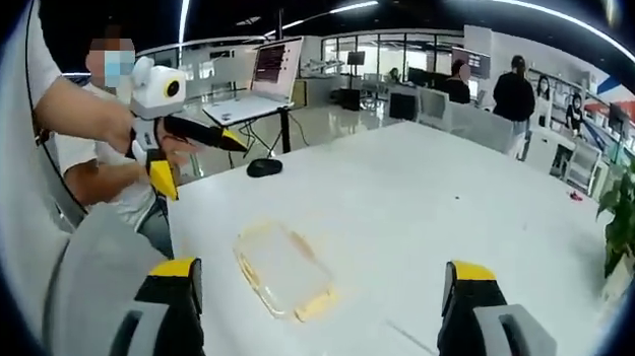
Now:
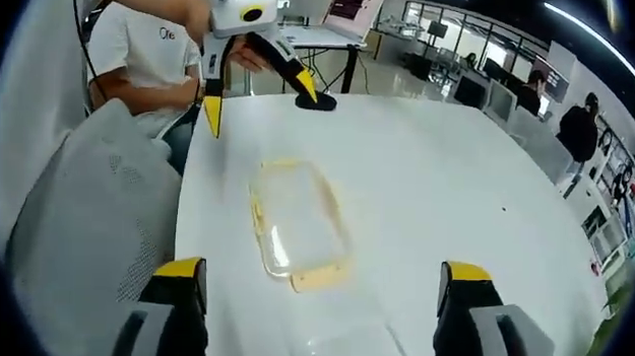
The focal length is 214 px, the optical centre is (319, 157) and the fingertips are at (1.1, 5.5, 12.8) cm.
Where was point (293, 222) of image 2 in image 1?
[281, 272]
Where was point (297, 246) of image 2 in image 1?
[290, 288]
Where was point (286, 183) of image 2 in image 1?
[264, 242]
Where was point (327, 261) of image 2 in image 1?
[320, 291]
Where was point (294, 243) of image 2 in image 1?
[287, 287]
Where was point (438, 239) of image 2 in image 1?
[412, 246]
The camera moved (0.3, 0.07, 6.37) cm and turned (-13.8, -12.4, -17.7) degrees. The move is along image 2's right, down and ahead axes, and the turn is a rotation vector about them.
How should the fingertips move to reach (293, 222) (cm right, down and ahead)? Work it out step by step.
Same point in image 1: (281, 272)
Lens distortion: too large to triangulate
Depth ≈ 26.5 cm
Right of the camera ≈ -3.4 cm
Down from the camera ≈ 8.3 cm
From the fingertips = (right, down, depth) − fingertips = (-3.4, 8.3, 26.5) − (1.1, 5.5, 12.8) = (-4.5, 2.8, 13.7) cm
Between the fingers? no
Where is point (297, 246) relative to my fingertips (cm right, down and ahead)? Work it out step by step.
Same point in image 1: (290, 288)
Lens distortion: too large to triangulate
Depth ≈ 23.9 cm
Right of the camera ≈ -2.6 cm
Down from the camera ≈ 10.6 cm
From the fingertips = (right, down, depth) − fingertips = (-2.6, 10.6, 23.9) − (1.1, 5.5, 12.8) = (-3.7, 5.1, 11.1) cm
Between the fingers? no
